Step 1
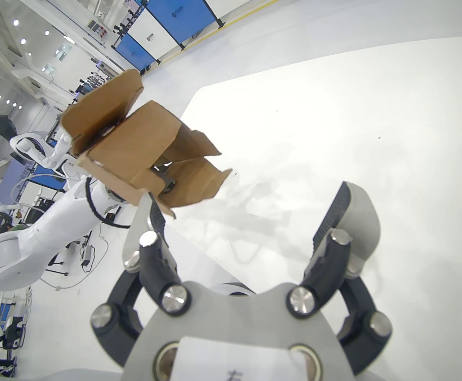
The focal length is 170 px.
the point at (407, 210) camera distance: 240 mm
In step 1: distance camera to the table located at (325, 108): 392 mm
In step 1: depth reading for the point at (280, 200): 357 mm
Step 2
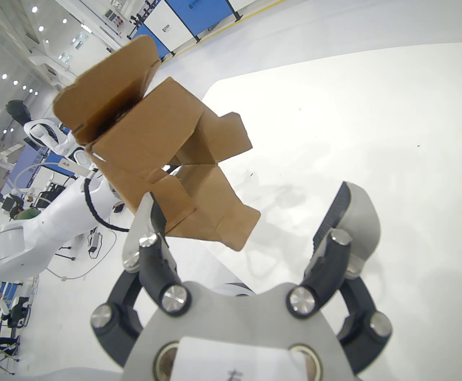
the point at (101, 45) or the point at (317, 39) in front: The point at (317, 39)
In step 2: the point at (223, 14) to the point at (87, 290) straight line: 5508 mm
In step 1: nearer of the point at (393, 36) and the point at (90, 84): The point at (393, 36)
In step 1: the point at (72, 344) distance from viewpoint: 1757 mm
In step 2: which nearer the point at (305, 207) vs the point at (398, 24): The point at (305, 207)
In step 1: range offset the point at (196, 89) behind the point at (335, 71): 2306 mm
